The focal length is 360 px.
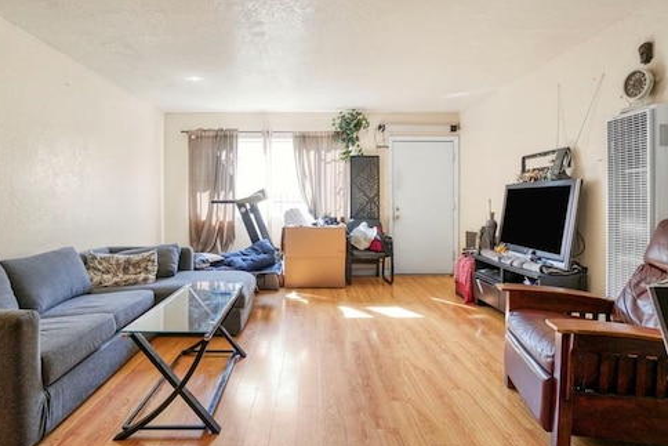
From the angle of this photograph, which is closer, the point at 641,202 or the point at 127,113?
the point at 641,202

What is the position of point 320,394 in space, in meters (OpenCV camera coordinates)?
(-0.09, 1.00, 2.16)

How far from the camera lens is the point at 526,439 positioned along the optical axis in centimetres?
183

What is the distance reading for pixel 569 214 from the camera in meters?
3.01

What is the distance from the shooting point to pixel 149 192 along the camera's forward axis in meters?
4.83

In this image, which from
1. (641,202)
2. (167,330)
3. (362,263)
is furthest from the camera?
(362,263)

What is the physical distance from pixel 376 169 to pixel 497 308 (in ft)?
8.42

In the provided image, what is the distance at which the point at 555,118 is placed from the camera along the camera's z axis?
3.39 meters

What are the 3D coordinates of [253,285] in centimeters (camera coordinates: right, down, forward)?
(-83, 61, 360)

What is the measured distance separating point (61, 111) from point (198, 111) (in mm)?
2303

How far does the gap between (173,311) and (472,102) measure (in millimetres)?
4559

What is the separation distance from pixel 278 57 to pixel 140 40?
115 centimetres

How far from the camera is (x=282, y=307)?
152 inches

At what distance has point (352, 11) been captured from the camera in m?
2.38

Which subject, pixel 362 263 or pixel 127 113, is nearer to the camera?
pixel 127 113

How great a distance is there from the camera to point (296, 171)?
5.34 m

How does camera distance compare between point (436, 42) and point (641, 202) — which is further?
point (436, 42)

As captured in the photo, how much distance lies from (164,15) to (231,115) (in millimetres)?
2936

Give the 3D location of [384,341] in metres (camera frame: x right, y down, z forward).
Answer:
(0.39, 0.95, 2.97)

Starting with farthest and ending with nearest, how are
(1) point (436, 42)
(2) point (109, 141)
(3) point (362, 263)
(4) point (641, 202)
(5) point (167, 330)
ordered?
(3) point (362, 263)
(2) point (109, 141)
(1) point (436, 42)
(4) point (641, 202)
(5) point (167, 330)

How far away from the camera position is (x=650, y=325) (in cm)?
192

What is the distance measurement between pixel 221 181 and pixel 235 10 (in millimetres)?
3200

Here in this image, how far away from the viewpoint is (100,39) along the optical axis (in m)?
2.74
